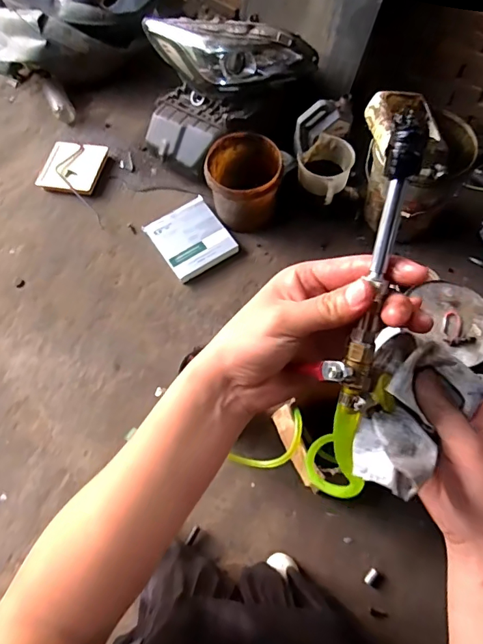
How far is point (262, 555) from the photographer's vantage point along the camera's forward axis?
130.0cm

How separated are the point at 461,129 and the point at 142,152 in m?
1.202

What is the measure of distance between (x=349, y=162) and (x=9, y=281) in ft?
4.276

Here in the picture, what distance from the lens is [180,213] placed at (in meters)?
1.766

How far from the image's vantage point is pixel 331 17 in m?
1.631

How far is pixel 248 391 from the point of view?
299 mm

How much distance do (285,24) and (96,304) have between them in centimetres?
124.2

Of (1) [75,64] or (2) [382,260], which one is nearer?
(2) [382,260]

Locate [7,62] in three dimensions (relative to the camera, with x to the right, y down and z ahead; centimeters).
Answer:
(-99.5, -110.3, 195.4)

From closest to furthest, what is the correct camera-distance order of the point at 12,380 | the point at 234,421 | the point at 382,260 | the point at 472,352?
the point at 382,260, the point at 234,421, the point at 472,352, the point at 12,380

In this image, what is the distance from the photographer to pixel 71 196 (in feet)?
6.022

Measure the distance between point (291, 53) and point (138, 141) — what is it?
74.2 cm

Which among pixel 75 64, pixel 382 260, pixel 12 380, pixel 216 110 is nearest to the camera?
pixel 382 260

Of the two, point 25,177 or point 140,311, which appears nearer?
point 140,311

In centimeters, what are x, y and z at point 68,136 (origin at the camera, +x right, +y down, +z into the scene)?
(-76.0, -81.7, 202.1)

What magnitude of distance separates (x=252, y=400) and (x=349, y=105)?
1.634 meters

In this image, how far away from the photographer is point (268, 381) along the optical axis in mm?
299

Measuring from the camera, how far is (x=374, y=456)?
0.286 m

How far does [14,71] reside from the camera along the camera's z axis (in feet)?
6.974

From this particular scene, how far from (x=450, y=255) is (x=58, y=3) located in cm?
191.5

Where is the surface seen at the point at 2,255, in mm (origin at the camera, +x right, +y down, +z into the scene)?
(-913, -253, 1760)

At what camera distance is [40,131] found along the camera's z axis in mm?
2041

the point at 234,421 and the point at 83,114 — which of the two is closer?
the point at 234,421
